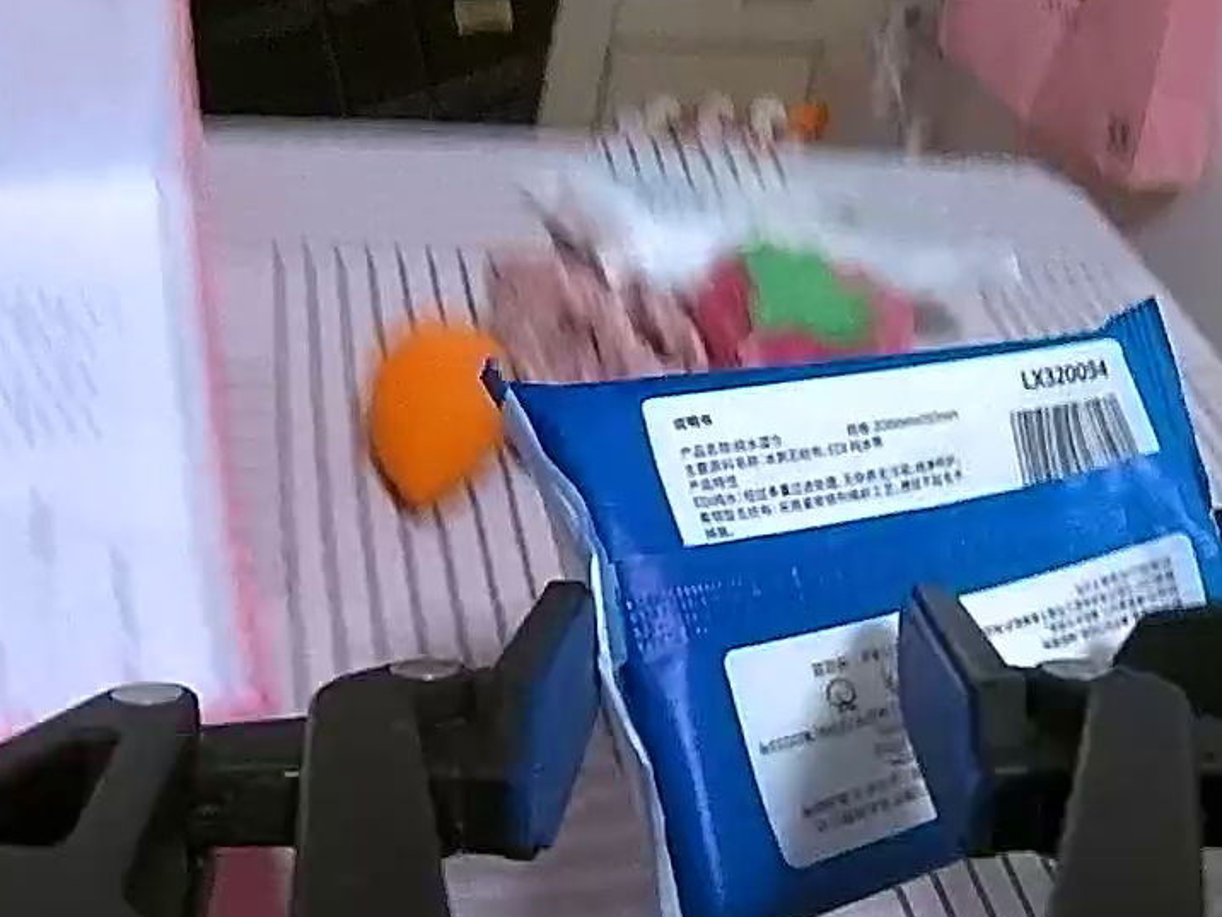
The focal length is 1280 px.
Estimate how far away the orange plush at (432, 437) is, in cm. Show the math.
Physical size ≈ 5.2 cm
Opposite edges: (432, 316), (432, 514)
Size in pixels = 514 - 316 = 198 px
Distance = focal length × physical size / size in pixels = 1280 × 5.2 / 198 = 33.6 cm
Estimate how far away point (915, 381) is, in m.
0.189
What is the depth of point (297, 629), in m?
0.287
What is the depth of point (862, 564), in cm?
17.3
